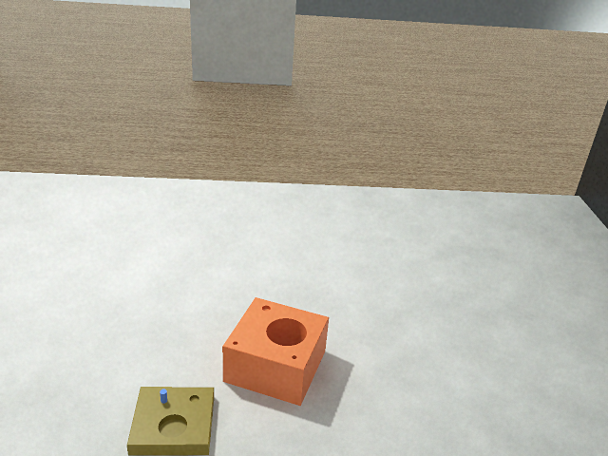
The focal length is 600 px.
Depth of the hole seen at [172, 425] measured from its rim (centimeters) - 0.6cm
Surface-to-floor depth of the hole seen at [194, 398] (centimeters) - 0.3cm
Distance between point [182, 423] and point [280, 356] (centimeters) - 9.8cm
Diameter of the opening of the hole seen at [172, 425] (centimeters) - 2.3cm
